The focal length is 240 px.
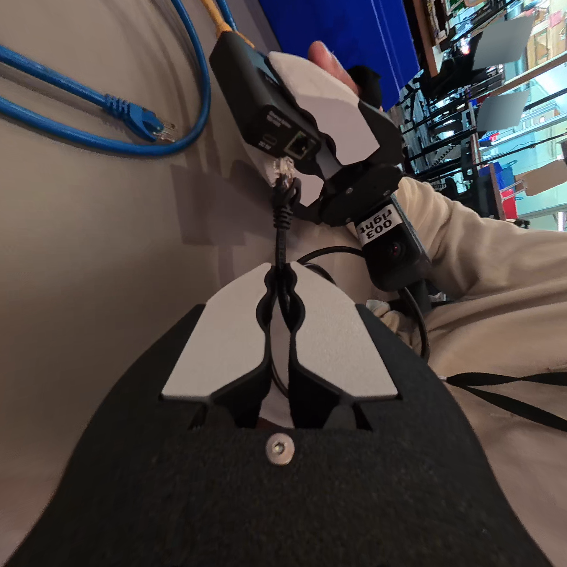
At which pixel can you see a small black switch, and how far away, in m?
[258, 101], 0.108 m

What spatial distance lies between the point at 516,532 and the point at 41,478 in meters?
0.17

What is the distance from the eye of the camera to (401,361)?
0.236ft

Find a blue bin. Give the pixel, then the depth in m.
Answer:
(337, 40), 0.253 m

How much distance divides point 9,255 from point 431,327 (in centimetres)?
49.4

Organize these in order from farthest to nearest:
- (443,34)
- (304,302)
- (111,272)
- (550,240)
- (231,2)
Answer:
(443,34), (550,240), (231,2), (111,272), (304,302)

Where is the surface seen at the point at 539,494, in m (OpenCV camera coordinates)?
(0.255, 0.210, 0.237)

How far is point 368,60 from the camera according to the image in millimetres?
250

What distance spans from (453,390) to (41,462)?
1.343 feet

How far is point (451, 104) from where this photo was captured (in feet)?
11.32

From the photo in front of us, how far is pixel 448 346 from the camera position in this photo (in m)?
0.35

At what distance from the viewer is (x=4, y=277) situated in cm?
10.4

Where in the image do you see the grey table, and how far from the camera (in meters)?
(92,244), 0.128 meters

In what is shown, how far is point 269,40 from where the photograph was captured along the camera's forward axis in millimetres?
271

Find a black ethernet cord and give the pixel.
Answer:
(281, 244)

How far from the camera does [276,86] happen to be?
0.12 meters

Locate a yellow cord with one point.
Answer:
(219, 22)

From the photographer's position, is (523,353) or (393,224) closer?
(393,224)

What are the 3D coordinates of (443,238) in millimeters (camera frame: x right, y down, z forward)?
(270, -76, 401)

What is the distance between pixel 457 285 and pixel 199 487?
0.48 meters

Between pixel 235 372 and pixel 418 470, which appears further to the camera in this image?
pixel 235 372

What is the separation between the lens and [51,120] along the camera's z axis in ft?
0.39

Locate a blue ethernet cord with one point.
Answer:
(131, 116)
